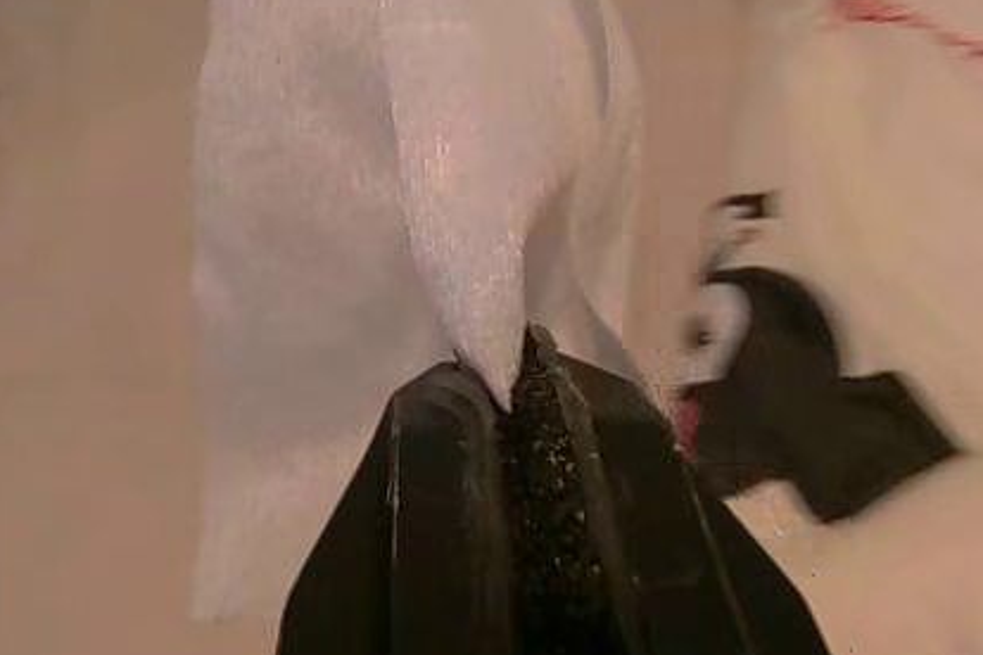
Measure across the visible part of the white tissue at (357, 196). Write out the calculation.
Physical size ≈ 5.3 cm
Edge pixels: (199, 190), (633, 207)
Size in the image = √((633 - 199)² + (207 - 190)²) = 434 px
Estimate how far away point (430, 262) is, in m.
0.093
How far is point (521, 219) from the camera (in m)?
0.096
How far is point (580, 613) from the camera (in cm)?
6.3
